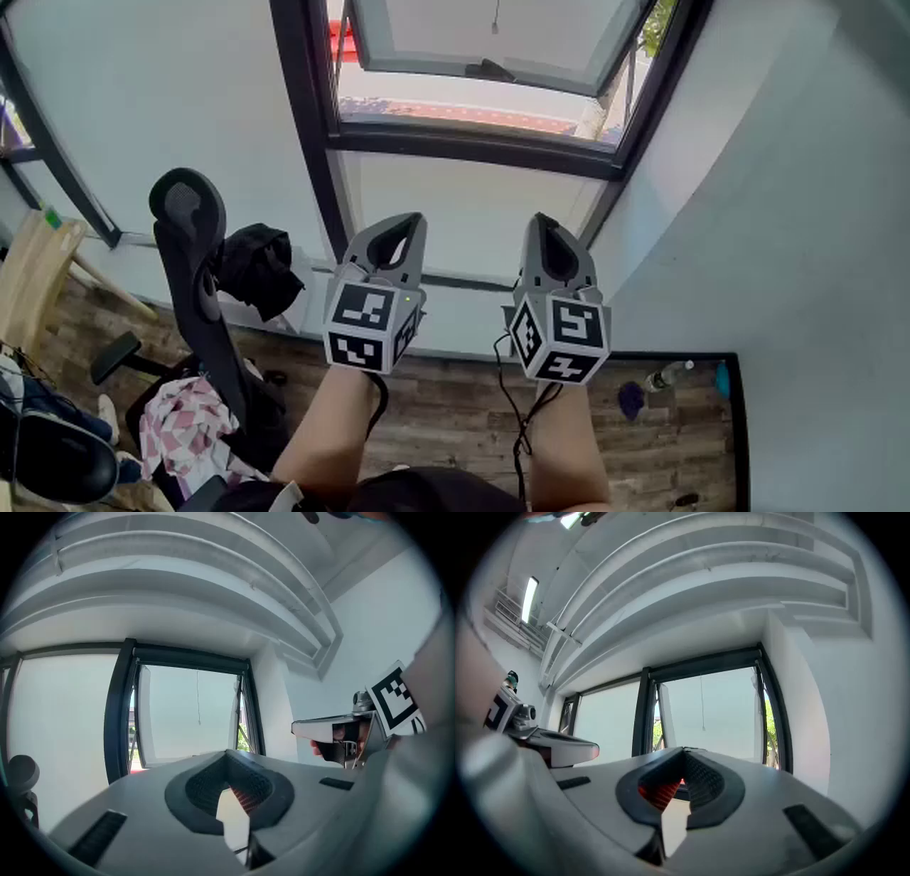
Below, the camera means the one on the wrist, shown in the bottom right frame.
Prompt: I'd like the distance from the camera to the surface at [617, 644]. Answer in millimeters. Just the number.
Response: 694

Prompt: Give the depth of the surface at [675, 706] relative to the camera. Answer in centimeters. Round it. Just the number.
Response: 90

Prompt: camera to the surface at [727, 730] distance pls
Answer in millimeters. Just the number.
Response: 751

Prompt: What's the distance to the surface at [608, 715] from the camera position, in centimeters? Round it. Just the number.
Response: 113

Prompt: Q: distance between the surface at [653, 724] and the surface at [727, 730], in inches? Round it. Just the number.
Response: 22

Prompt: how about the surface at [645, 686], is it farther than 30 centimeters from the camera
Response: yes

